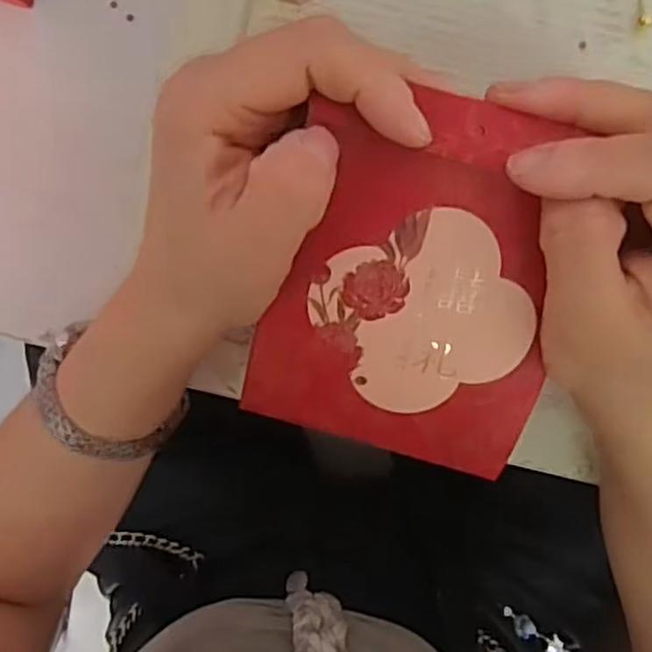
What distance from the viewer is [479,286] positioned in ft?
0.73

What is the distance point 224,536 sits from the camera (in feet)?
1.54

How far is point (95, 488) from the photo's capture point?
29.5cm

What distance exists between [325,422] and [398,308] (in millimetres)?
57

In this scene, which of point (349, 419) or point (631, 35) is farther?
point (631, 35)

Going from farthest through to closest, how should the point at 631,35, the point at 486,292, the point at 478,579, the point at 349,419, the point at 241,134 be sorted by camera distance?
the point at 478,579
the point at 631,35
the point at 349,419
the point at 486,292
the point at 241,134

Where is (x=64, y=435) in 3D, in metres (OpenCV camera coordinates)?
(-0.101, 0.042, 0.267)

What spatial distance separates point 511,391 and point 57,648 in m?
0.61

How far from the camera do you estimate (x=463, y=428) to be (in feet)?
0.82

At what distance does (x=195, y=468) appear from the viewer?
48.7 cm

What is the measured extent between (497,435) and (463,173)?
98 millimetres

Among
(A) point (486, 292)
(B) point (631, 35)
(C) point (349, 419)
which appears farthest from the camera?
(B) point (631, 35)

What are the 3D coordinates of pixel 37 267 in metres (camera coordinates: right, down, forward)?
(-0.133, -0.027, 0.319)

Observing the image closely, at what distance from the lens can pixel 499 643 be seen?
457mm

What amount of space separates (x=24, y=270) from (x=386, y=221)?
0.618 ft

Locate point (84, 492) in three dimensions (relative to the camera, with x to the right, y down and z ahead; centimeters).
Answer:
(-10.2, 7.0, 29.2)

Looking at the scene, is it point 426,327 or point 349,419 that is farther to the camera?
point 349,419

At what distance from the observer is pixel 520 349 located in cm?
23.2

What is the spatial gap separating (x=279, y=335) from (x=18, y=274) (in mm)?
153

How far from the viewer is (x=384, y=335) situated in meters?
0.23

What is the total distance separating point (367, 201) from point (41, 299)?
182 millimetres

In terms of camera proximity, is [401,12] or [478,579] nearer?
[401,12]

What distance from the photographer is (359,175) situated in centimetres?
20.8
